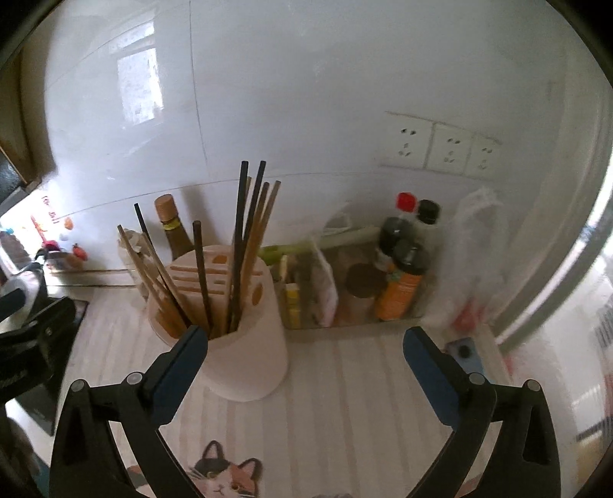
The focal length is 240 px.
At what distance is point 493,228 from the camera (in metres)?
0.27

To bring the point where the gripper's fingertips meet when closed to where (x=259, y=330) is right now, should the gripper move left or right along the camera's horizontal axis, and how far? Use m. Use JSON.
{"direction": "left", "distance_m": 0.044}

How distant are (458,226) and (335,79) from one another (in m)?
0.26

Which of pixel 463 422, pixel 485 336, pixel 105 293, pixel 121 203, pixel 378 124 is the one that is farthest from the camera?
pixel 105 293

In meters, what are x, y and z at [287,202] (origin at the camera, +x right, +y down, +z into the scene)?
(-0.028, -0.096, 0.373)

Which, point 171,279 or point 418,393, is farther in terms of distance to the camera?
point 418,393

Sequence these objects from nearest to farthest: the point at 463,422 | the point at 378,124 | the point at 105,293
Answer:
the point at 463,422 < the point at 378,124 < the point at 105,293

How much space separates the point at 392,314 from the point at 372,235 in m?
0.14

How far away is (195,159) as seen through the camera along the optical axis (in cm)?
30.6

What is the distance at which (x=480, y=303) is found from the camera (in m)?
0.33

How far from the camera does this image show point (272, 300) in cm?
23.3

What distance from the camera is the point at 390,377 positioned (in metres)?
0.35

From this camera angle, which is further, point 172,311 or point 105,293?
point 105,293

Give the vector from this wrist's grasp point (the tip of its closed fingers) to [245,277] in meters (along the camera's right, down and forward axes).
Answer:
(-0.050, -0.023, 0.063)

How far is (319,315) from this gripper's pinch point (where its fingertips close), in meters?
0.25

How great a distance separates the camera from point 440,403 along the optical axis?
67mm

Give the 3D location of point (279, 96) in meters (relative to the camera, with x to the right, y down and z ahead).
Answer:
(-0.034, -0.216, 0.254)

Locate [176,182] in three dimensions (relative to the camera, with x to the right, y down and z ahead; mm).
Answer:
(-209, -127, 328)

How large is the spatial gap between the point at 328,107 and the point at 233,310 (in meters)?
0.28

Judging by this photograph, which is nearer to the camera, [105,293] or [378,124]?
[378,124]

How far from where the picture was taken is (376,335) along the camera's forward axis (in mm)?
405

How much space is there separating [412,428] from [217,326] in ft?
1.08

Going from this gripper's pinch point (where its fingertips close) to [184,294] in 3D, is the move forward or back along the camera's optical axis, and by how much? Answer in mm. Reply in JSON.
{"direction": "forward", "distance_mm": 100}

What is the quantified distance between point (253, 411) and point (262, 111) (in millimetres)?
436

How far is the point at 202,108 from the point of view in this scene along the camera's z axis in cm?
25.2

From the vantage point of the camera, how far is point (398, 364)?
1.186 feet

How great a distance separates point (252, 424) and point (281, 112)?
0.45 m
